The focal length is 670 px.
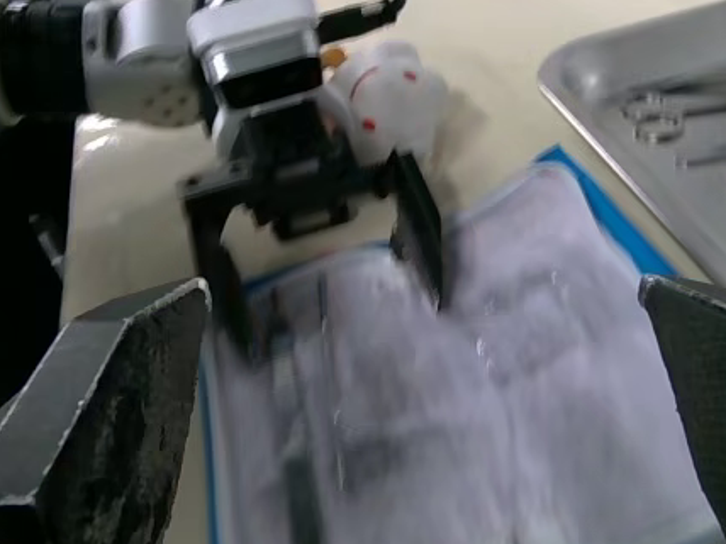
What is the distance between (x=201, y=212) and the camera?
0.289 meters

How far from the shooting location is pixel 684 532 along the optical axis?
18.2 cm

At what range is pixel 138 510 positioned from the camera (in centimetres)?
7.1

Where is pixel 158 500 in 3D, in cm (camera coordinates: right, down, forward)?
(-2.4, 2.7, 7.7)

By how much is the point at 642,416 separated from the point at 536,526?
0.158ft

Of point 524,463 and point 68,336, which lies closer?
point 68,336

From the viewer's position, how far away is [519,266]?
26.5 cm

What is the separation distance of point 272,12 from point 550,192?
13.8 centimetres

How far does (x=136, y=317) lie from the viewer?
7.3 cm

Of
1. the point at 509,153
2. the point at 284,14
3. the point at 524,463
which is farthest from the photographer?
the point at 509,153

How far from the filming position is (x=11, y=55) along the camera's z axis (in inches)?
12.61

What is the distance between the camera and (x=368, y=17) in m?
0.262

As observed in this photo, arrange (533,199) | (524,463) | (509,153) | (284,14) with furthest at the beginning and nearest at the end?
(509,153) → (533,199) → (284,14) → (524,463)

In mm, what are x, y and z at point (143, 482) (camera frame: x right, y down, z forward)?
(-24, 23, 73)

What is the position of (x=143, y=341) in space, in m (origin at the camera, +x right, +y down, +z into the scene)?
(-0.025, 0.008, 0.074)

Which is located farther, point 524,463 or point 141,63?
point 141,63

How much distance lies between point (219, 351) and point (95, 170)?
0.211 metres

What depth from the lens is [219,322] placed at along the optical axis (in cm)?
27.2

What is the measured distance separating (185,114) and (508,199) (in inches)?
7.04

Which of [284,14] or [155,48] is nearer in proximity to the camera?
[284,14]

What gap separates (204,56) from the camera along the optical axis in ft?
0.821

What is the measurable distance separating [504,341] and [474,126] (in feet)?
0.517

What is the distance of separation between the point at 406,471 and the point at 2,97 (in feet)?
0.898
